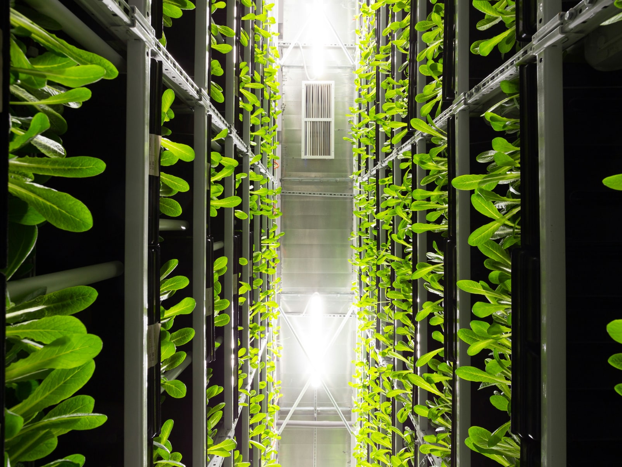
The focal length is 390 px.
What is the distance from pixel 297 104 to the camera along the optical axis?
227 inches

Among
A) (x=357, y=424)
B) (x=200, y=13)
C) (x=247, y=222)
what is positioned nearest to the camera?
(x=200, y=13)

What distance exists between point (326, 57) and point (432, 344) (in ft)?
15.9

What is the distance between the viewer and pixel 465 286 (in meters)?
1.20

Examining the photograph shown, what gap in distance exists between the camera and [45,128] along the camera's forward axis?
56 cm

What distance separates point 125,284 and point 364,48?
3948mm

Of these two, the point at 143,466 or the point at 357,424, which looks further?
the point at 357,424

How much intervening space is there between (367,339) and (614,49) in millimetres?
3215

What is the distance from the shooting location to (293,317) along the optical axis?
18.5 feet

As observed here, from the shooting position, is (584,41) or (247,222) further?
(247,222)

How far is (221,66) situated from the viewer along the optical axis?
2331 mm

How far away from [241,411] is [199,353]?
52.4 inches

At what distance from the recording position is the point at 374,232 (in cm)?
377

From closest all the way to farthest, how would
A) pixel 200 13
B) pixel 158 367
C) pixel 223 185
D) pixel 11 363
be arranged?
pixel 11 363
pixel 158 367
pixel 200 13
pixel 223 185

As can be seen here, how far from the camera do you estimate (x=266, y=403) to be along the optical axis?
384cm

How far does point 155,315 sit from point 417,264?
4.03ft

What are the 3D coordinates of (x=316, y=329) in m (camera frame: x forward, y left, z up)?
(5.67, -0.08, -1.39)

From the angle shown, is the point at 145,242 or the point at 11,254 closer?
the point at 11,254

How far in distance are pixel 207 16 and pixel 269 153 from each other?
8.23 feet

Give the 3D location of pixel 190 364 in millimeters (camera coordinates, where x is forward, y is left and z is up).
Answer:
(1702, 526, -570)

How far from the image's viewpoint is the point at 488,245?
1.13 m

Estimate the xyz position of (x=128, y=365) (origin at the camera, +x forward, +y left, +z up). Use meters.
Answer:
(1.05, 0.49, -0.36)

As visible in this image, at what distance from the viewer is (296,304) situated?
5666 mm
